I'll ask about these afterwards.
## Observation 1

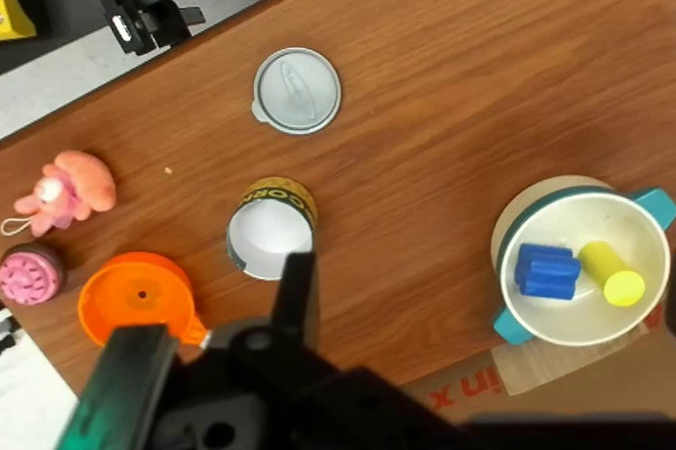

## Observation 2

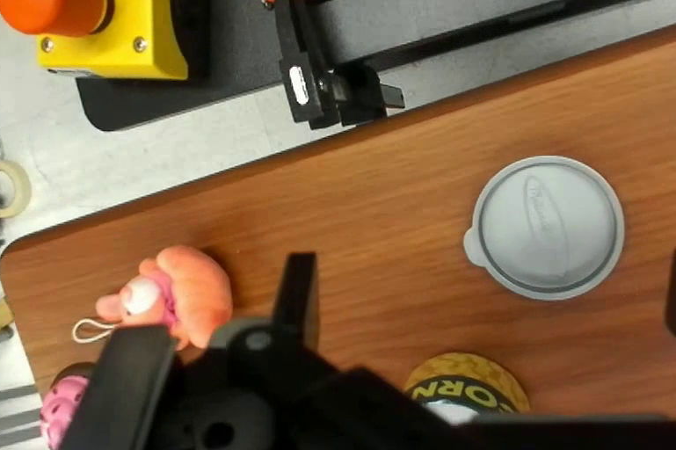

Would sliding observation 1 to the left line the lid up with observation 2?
no
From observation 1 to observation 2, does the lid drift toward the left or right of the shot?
right
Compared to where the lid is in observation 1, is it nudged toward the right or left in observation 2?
right
